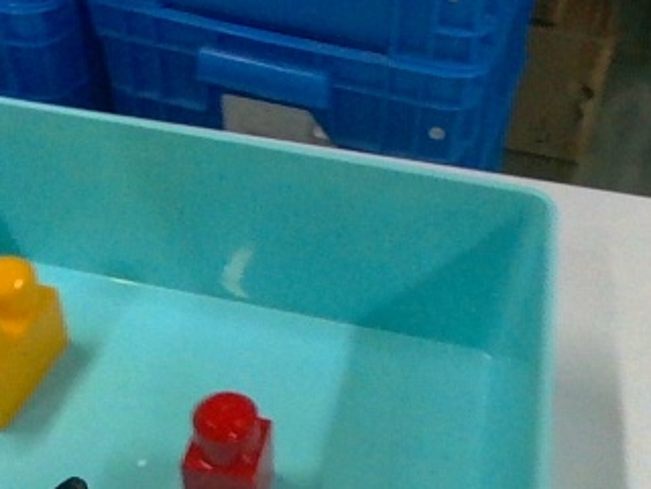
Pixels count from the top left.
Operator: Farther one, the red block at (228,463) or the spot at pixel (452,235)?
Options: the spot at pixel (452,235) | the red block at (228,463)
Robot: the spot at pixel (452,235)
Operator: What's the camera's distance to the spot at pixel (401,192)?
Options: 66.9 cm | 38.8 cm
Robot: 38.8 cm
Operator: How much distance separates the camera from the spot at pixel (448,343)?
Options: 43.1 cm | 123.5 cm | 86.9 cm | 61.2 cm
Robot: 43.1 cm
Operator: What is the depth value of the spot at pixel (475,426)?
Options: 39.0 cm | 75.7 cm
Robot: 39.0 cm
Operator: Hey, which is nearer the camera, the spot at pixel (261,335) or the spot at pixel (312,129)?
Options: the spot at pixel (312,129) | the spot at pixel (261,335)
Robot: the spot at pixel (261,335)
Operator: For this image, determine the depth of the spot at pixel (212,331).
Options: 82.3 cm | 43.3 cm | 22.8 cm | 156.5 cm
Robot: 43.3 cm
